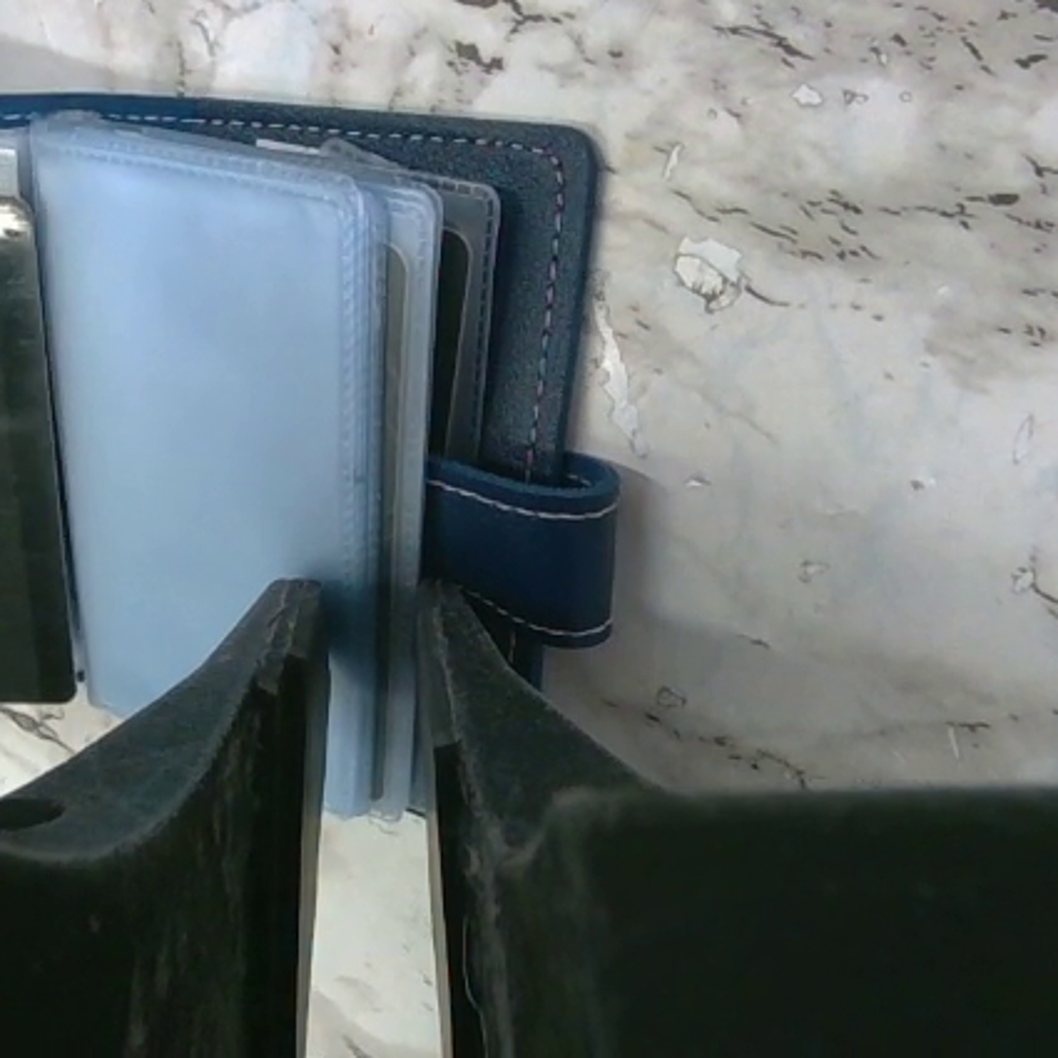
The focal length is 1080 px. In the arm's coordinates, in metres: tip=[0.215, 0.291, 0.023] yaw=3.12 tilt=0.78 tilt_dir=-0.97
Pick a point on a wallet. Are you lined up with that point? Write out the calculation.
Wallet: pixel (516, 499)
Going straight down, the gripper lands at: (372, 603)
Error right in the image ≈ 0.022 m
Error up in the image ≈ 0.018 m
Image right, in the arm's axes = (cos(yaw), sin(yaw)) = (cos(3.12), sin(3.12)) = (-1.000, 0.022)
Image up, in the arm's axes = (-sin(yaw), cos(yaw)) = (-0.022, -1.000)
Move = error right × image right + error up × image up = 0.022 × (-1.000, 0.022) + 0.018 × (-0.022, -1.000) = (-0.022, -0.018) m
Target = tip + move = (0.215, 0.291) + (-0.022, -0.018) = (0.193, 0.273) m
Length of the move = √((-0.022)² + (-0.018)²) = 0.028 m
Lined up (within 0.02 m)? 0.028 ≥ 0.02, so no
